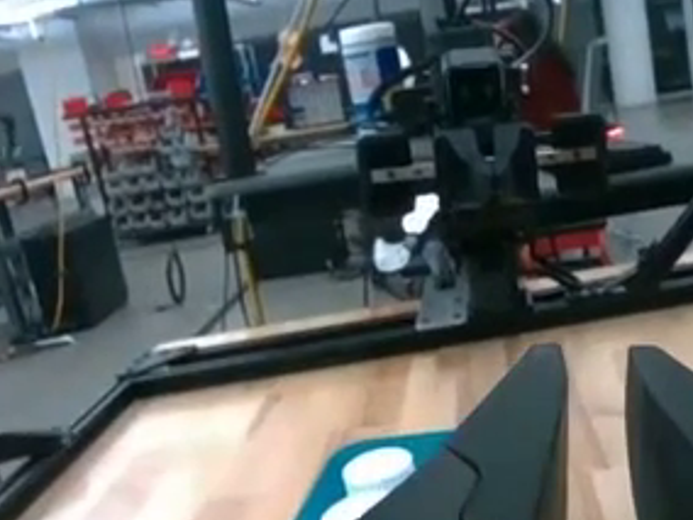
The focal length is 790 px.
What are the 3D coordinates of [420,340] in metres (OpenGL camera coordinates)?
(0.074, -0.078, -0.771)

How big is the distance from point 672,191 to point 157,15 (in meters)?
4.501

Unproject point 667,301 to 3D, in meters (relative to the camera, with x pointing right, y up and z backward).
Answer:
(0.310, -0.041, -0.727)

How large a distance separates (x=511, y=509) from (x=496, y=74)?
56.0 centimetres

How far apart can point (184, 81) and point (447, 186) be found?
4.430 metres

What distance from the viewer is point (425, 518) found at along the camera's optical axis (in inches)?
2.44

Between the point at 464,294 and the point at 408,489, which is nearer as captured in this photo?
the point at 408,489

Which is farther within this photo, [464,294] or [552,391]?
[464,294]

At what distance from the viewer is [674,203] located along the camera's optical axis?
107.9cm

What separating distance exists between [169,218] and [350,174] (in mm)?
4044

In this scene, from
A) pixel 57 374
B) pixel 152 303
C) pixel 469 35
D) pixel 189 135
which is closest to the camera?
pixel 469 35

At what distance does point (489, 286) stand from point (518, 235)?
5.9 centimetres

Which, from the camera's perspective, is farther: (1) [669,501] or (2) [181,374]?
(2) [181,374]

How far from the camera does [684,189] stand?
1074 millimetres

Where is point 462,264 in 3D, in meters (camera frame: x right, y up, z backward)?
(0.116, -0.005, -0.783)

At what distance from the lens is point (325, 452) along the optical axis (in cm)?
61.3

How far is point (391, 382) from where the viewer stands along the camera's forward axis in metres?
0.709

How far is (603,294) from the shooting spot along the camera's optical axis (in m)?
0.742

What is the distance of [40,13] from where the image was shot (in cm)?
500.7

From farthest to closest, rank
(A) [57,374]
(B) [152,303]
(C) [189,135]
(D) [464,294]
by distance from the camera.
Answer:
1. (C) [189,135]
2. (B) [152,303]
3. (A) [57,374]
4. (D) [464,294]

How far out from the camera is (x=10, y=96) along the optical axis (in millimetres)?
5103

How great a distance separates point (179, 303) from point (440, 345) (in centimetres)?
345.7

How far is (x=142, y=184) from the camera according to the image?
4991 millimetres
